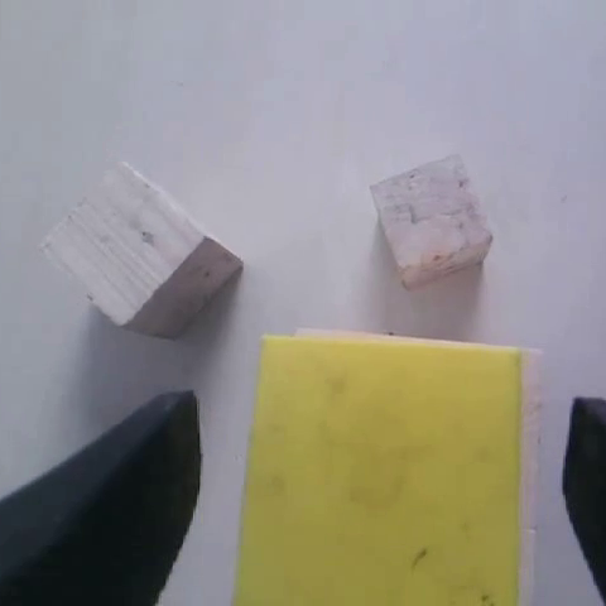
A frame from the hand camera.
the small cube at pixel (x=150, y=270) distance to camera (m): 0.24
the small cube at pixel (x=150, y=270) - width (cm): 6
